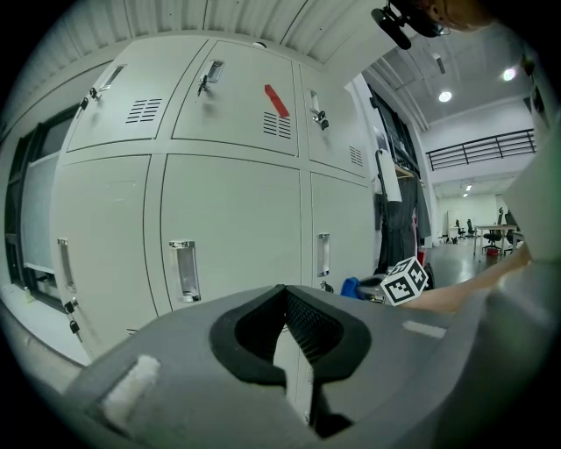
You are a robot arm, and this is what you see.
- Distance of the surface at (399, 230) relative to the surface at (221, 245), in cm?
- 131.4cm
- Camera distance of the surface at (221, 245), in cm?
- 20.8cm
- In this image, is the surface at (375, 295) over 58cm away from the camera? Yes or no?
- no
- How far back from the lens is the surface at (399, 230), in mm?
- 920mm
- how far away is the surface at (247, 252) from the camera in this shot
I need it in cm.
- 22.8cm
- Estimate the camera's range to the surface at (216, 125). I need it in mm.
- 201mm
